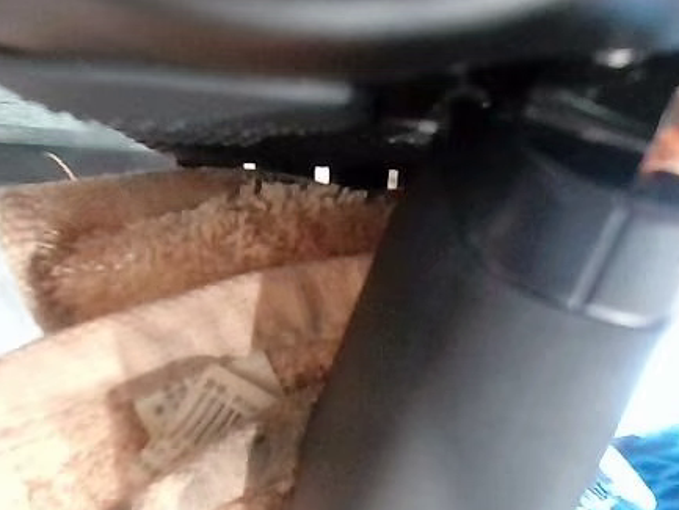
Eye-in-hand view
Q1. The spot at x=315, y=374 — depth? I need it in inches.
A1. 3.4 inches.

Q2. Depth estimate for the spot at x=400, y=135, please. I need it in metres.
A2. 0.073 metres.

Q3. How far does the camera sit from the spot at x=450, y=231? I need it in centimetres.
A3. 6.4 centimetres.

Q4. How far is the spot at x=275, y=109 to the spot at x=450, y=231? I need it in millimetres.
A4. 28 millimetres.

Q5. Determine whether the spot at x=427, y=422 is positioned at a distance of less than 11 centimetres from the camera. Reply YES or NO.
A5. YES.

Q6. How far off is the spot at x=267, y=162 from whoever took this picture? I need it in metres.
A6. 0.084 metres.

